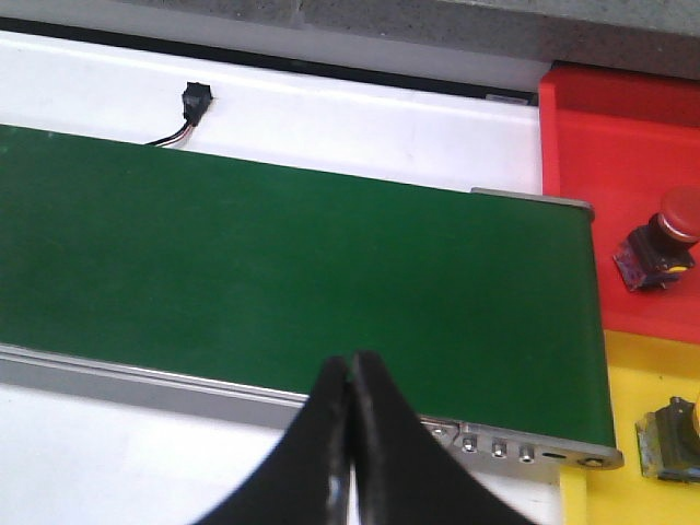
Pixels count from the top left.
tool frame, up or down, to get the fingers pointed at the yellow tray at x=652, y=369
down
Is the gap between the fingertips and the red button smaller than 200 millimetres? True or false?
false
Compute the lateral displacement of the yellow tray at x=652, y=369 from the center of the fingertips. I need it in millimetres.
right by 194 millimetres
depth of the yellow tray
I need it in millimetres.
353 millimetres
